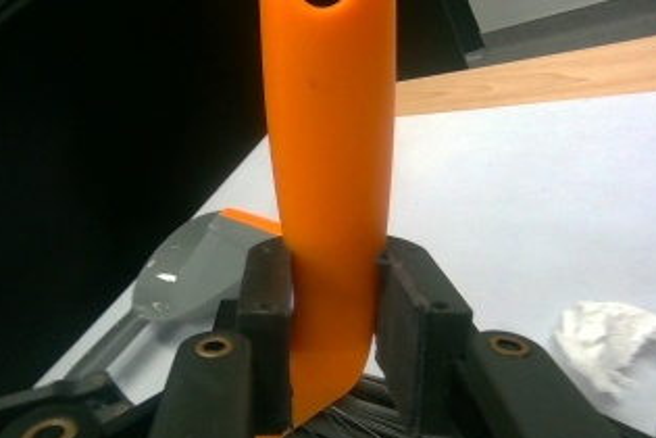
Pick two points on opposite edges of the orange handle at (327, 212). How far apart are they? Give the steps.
Real size ≈ 2.2 cm
Opposite edges: (280, 212), (386, 212)
Size in the image = 386 - 280 = 106 px
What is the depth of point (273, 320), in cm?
7.5
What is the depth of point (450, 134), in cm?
38.1
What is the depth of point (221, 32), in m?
0.785
